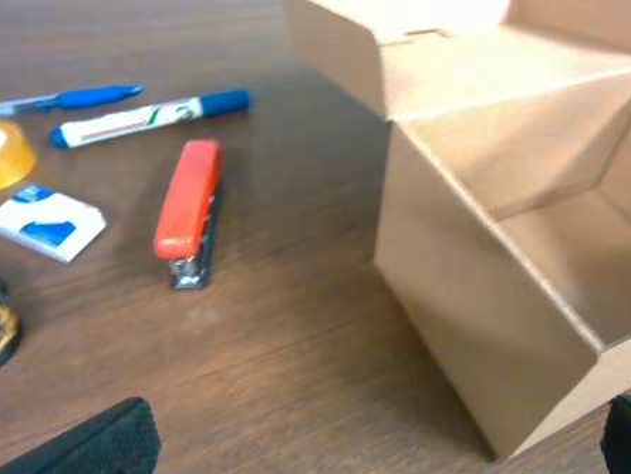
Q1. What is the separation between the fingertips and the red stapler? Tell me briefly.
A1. Something like 6.8 in.

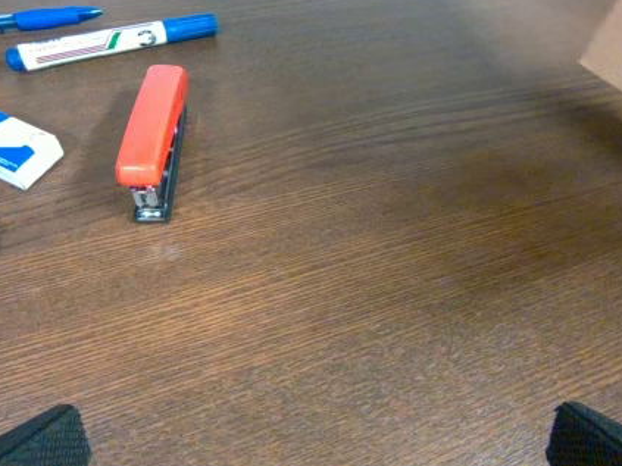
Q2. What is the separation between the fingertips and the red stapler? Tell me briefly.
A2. Something like 6.7 in.

